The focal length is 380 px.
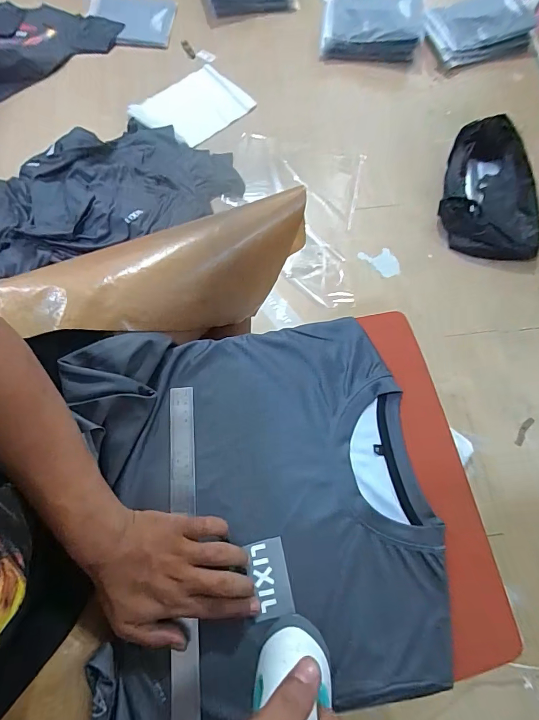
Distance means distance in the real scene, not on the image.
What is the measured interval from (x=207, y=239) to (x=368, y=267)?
2.360 feet

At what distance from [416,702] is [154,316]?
3.035 feet

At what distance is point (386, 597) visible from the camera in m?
0.393

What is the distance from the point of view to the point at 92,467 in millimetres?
351

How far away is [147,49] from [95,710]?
1836 millimetres

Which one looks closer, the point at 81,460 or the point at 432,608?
the point at 81,460

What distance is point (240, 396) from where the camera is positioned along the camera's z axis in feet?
1.487

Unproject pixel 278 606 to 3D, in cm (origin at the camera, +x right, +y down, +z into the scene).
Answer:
(0.8, 24.2, 38.2)

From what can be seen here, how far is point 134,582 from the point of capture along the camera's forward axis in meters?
0.345

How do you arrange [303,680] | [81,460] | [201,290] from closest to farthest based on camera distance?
[303,680] → [81,460] → [201,290]

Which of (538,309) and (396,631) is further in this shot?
(538,309)

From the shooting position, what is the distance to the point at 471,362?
102.7 centimetres

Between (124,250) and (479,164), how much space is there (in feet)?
3.733

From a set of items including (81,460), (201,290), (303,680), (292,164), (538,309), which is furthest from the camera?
(292,164)

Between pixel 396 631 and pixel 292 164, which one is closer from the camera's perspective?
pixel 396 631

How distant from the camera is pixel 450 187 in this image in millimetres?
1126

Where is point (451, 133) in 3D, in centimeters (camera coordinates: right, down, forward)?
(61.3, -77.1, 132.0)

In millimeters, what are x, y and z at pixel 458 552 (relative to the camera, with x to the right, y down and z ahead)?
(197, 202, 414)

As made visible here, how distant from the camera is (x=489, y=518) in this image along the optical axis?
894 mm

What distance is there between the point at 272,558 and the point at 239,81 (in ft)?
4.925

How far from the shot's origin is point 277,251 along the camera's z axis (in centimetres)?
56.3

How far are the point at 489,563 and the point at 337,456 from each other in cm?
17.9

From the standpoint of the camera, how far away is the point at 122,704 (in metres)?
0.346
